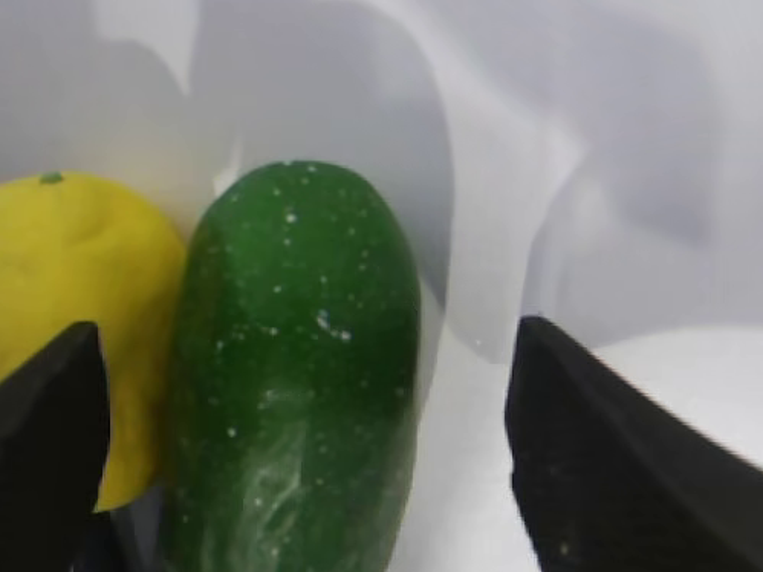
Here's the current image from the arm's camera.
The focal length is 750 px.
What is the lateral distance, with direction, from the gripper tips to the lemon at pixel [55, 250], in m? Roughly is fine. left 0.04
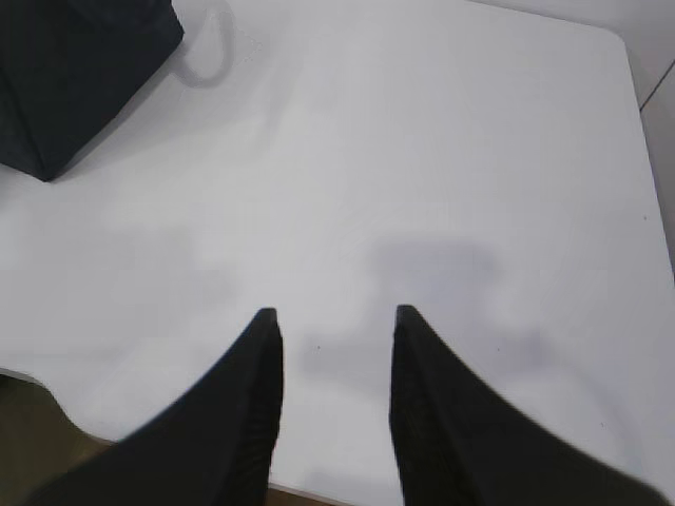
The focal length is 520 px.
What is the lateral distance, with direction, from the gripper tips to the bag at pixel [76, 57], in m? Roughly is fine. left 0.19
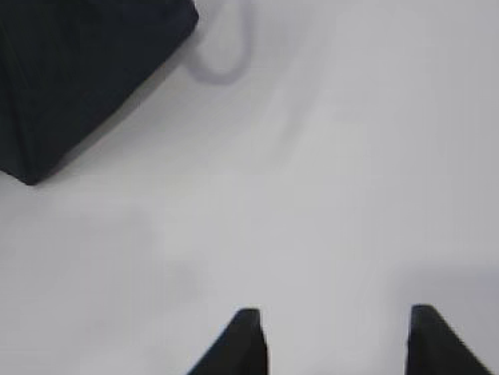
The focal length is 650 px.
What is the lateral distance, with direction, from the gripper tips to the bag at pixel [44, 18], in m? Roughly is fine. left 0.17
